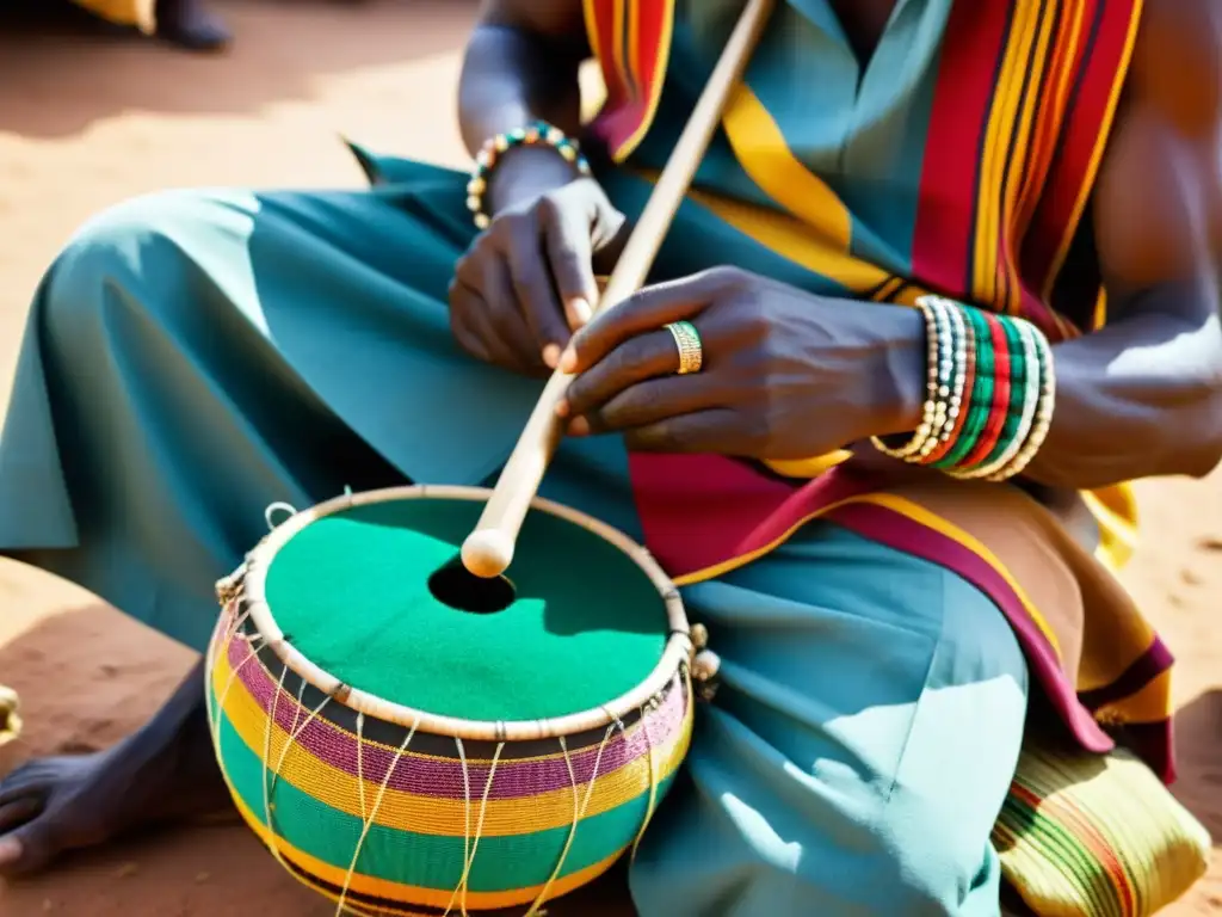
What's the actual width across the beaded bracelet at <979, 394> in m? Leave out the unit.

0.074

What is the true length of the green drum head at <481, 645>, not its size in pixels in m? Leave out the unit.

0.171

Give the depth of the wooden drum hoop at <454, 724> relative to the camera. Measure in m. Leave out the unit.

0.773

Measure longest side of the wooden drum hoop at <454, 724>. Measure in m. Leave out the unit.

0.198

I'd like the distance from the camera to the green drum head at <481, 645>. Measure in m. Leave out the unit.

0.810

